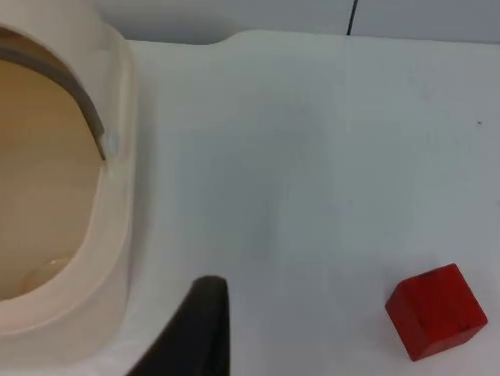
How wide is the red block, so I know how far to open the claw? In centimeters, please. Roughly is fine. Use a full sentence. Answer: Measured across, the red block comes to 7 centimeters.
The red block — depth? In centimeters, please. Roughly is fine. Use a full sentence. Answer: The depth of the red block is 45 centimeters.
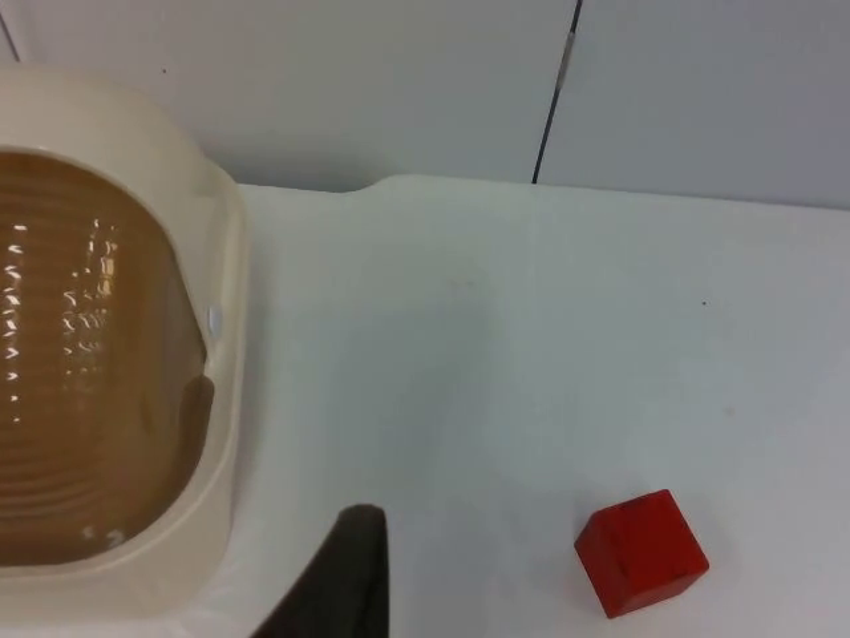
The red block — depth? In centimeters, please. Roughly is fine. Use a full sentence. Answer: The depth of the red block is 45 centimeters.
